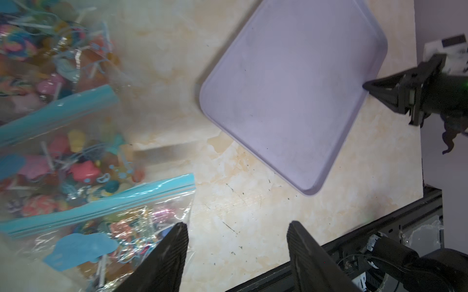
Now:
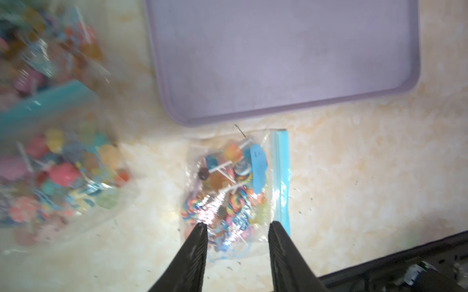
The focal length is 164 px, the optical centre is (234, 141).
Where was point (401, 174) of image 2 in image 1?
[359, 164]
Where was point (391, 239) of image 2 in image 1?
[356, 217]
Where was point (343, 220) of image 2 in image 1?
[321, 203]
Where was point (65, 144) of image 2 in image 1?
[86, 144]
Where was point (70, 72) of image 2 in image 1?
[92, 78]
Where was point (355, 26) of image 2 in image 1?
[322, 51]
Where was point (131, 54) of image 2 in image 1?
[147, 64]
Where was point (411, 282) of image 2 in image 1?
[371, 249]
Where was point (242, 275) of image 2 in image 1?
[244, 258]
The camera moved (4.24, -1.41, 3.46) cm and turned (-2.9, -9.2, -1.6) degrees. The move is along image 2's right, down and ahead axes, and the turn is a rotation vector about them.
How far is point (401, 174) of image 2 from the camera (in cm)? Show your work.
In image 1: (359, 164)
Lens distortion: small
Without the rotation = (359, 164) rotated by (2.9, 9.2, 1.6) degrees = (405, 163)
Disparity in y = 163 - 174 = -11 px
Pixels from centre = 163 - 141 = 22 px
Depth = (focal length * move down - pixels from centre * move ahead) / disparity = (164 * (-1.41) - 22 * 3.46) / (-11) = (-231.24 - 76.12) / (-11) = -307.36 / (-11) = 27.9 cm
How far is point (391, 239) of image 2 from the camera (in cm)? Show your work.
In image 1: (356, 217)
Lens distortion: small, but non-square pixels can throw off triangulation
Depth: about 28.0 cm
